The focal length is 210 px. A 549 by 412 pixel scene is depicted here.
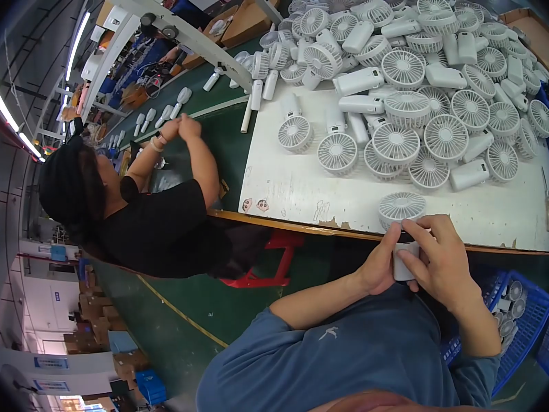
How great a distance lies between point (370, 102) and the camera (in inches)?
13.11

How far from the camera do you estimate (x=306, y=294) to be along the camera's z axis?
370 mm

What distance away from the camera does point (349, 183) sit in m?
0.43

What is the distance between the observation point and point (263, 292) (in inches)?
53.58

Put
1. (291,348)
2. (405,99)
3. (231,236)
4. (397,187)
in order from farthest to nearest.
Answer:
(231,236) > (397,187) > (405,99) > (291,348)

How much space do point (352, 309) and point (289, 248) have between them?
30.94 inches

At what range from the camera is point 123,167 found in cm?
129.8

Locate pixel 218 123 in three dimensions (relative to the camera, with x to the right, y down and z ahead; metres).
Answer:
(-0.211, -0.310, 0.740)

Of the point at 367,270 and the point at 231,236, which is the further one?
the point at 231,236

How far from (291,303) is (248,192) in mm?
312

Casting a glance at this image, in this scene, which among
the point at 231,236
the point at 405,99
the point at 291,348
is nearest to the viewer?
the point at 291,348

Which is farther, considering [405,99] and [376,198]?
[376,198]

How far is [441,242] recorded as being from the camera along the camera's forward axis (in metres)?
0.20

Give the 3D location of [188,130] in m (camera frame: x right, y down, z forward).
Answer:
(-0.310, -0.269, 0.683)

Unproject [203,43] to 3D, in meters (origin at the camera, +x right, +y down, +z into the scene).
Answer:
(-0.183, -0.413, 0.399)

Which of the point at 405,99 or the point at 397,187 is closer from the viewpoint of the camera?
the point at 405,99

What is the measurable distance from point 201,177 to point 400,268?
0.57m

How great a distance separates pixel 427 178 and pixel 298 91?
40.9 cm

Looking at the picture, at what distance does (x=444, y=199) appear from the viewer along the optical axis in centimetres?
31.7

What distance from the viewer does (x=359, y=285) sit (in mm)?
296

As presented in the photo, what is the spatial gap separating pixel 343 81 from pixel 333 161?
17.0 centimetres

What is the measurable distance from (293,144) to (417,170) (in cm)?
28.0

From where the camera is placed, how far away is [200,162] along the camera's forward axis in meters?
0.65
